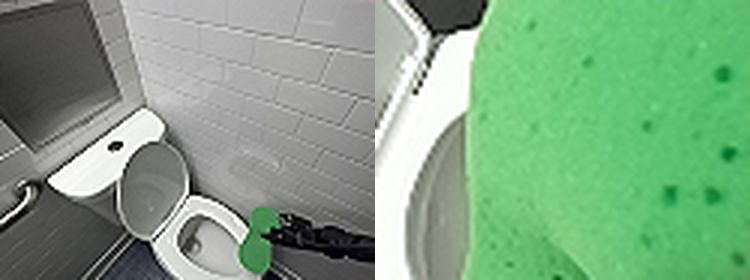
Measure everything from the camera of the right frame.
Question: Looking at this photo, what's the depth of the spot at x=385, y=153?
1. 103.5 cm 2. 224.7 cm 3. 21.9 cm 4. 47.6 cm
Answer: 4

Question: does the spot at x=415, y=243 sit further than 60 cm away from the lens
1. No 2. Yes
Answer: 1

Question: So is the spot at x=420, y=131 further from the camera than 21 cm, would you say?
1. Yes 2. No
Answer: 1

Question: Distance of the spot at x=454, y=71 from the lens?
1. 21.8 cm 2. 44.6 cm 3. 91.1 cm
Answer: 2

